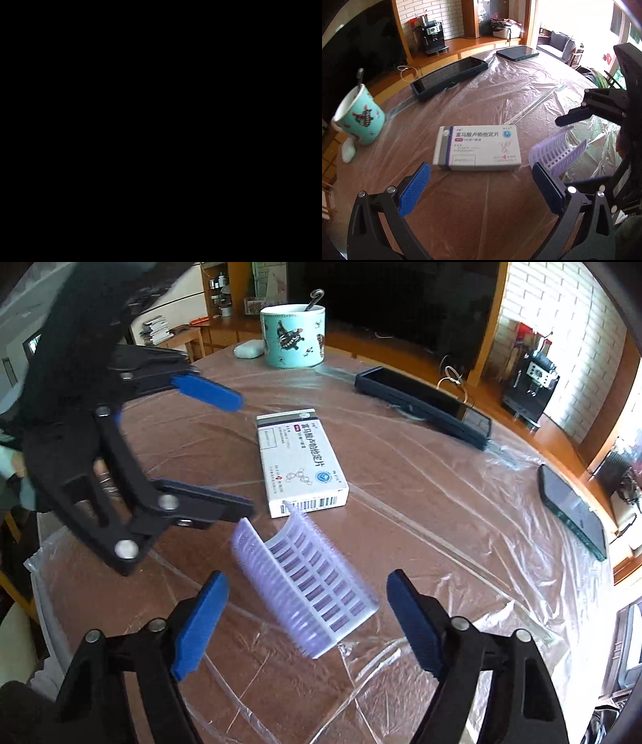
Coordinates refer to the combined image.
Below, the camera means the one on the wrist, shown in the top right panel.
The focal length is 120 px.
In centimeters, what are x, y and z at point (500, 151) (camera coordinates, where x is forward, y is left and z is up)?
(12.6, -2.0, -2.1)

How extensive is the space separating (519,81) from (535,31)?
1.72 m

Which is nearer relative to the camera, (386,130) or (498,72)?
(386,130)

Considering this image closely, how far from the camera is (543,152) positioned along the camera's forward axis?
0.374 feet

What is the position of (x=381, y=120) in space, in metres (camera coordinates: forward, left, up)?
(0.164, 0.176, 0.018)

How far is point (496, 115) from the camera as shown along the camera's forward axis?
0.17 m

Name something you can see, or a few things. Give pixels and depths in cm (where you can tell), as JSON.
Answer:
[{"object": "white medicine box", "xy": [477, 148], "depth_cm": 12.9}, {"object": "small white case", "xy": [348, 151]}, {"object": "teal mug", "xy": [360, 118]}]

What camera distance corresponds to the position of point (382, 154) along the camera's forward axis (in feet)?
0.47

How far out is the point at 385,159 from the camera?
138 mm

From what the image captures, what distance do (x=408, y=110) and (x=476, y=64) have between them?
0.16 meters

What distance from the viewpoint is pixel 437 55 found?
3.082 ft

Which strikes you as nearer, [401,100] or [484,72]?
[401,100]

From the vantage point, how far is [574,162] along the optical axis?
5.08 inches

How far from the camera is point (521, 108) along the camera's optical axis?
0.591ft

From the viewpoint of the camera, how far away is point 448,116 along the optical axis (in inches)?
6.88

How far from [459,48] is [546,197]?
1.31m

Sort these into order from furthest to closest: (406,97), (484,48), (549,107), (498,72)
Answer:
(484,48) > (498,72) > (406,97) > (549,107)

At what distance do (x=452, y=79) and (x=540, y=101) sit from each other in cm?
16.0
